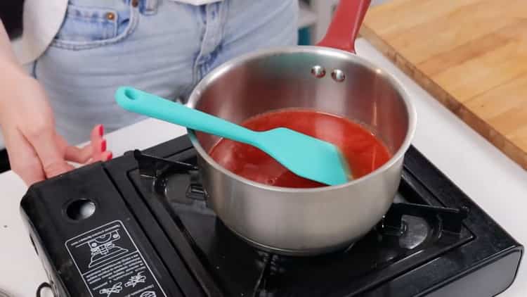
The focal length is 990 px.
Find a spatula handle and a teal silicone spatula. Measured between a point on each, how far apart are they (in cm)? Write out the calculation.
Spatula handle: pixel (181, 115), depth ≈ 85.6 cm
Teal silicone spatula: pixel (267, 141), depth ≈ 90.0 cm
Offset in the image plane ≈ 7.8 cm
Depth offset = 90.0 - 85.6 = 4.4 cm
Total distance = √(offset in the image plane² + depth offset²) = √(7.8² + 4.4²) = 9.0 cm
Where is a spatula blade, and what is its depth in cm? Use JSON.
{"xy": [306, 155], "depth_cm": 91.4}
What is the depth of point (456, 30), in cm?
131.2
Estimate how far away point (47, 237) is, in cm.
95.0
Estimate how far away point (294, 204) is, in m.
0.84
